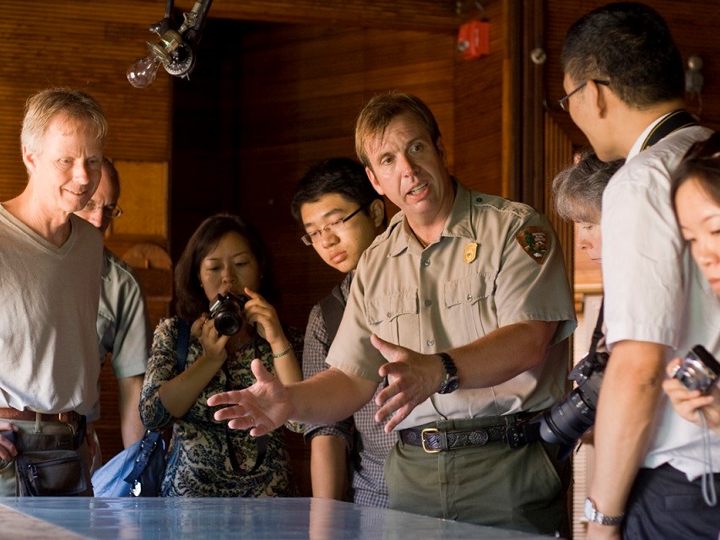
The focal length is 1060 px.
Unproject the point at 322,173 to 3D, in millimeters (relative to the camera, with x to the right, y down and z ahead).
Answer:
(-118, -302, 3317)

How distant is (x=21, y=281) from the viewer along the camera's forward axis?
2.77m

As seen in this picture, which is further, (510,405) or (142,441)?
(142,441)

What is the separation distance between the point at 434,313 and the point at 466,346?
275 millimetres

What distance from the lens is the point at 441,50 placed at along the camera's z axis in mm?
5076

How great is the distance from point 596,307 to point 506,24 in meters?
1.64

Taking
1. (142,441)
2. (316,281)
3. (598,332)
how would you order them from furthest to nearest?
(316,281)
(142,441)
(598,332)

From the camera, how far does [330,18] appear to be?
15.3ft

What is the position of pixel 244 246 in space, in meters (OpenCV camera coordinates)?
(-0.38, -0.08, 3.51)

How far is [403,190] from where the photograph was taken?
105 inches

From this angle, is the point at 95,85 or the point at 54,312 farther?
the point at 95,85

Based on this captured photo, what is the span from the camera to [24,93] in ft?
15.0

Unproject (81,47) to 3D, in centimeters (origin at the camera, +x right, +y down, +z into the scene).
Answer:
(-121, -96, 462)

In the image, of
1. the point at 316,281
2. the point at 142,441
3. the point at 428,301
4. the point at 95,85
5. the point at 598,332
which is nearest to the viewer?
the point at 598,332

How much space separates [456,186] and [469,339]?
1.41ft

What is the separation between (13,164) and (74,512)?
8.93 ft

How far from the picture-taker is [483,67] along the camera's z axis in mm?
4730

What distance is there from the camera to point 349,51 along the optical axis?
5.52 metres

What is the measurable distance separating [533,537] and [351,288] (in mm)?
1153

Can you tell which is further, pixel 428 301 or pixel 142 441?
pixel 142 441

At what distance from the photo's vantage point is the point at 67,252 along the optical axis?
291 cm

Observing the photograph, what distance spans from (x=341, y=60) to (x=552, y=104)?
4.66 feet

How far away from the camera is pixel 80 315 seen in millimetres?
2907
